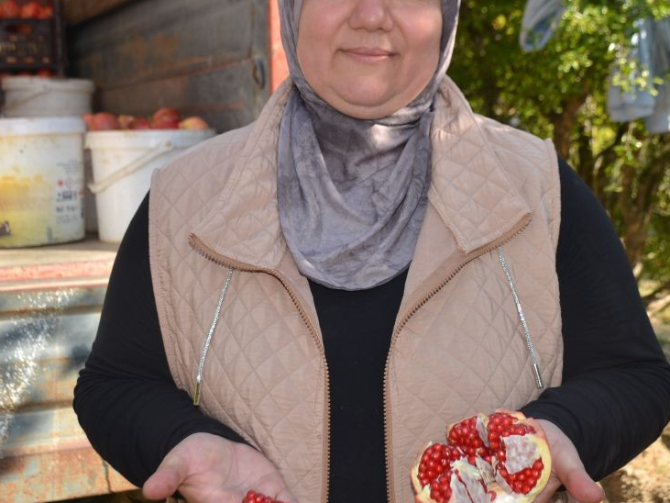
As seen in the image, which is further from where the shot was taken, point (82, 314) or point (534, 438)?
point (82, 314)

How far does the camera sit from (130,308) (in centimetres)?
183

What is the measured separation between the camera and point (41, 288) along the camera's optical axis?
2.92 meters

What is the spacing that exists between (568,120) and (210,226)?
448cm

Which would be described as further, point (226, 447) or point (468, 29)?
point (468, 29)

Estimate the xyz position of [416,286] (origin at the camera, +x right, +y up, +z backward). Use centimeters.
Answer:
(13, -6, -168)

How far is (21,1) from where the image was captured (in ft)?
20.9

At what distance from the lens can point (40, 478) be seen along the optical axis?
9.48ft

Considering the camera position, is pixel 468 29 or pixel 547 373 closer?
pixel 547 373

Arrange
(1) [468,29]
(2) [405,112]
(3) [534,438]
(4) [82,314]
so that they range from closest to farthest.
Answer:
(3) [534,438]
(2) [405,112]
(4) [82,314]
(1) [468,29]

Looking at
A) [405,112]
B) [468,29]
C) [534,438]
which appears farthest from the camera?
[468,29]

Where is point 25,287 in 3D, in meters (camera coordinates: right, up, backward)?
(-0.86, -0.10, -2.92)

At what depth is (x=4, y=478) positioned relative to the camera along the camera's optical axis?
2.84 m

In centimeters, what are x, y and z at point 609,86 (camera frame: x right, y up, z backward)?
(136, 81, -494)

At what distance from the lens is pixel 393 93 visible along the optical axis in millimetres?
1789

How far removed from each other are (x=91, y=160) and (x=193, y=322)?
2.74 metres

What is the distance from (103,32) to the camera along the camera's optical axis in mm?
5390

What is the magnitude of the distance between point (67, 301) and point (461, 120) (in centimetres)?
153

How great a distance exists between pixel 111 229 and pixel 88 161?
1.98ft

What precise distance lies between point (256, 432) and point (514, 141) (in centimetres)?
69

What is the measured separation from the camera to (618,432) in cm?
163

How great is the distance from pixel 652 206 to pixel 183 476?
5.20 meters

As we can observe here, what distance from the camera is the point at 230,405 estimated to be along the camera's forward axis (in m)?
1.73
